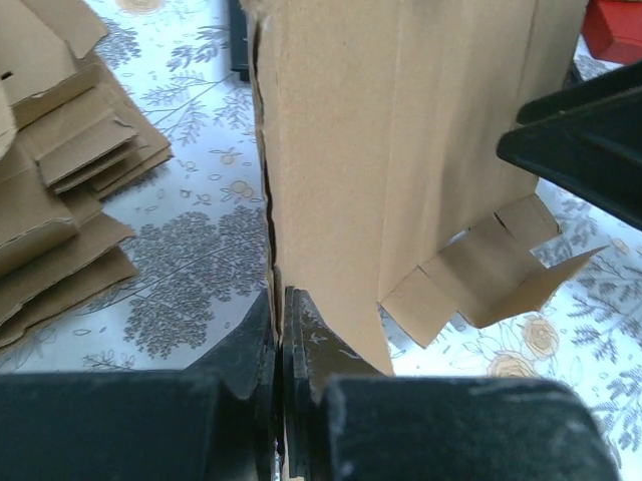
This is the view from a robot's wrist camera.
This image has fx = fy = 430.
Along the camera's viewing axis, the spot at (587, 65) is 17.8 inches out.
The straight-line distance between the spot at (437, 238) and the spot at (587, 65) is 11.8 inches.
Along the camera's viewing axis, the spot at (437, 238) is 11.8 inches out.
The spot at (550, 163) lies at a distance from the spot at (581, 204) of about 7.2 inches.
